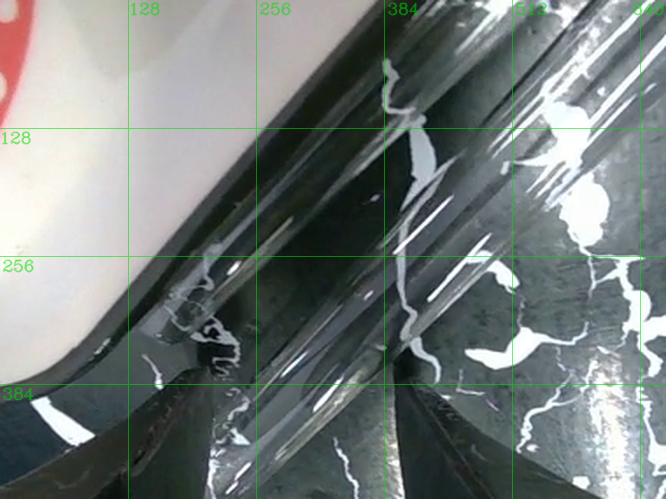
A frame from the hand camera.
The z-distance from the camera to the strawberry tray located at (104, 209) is 12 centimeters.
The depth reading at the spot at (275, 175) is 13 centimeters.
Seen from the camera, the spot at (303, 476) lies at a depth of 17 centimeters.
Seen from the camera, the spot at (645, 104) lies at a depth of 12 centimeters.
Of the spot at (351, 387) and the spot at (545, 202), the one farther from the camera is the spot at (351, 387).
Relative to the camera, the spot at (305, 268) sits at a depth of 14 centimeters.
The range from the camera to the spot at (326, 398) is 15 centimeters.
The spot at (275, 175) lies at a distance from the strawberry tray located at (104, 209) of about 3 centimeters.
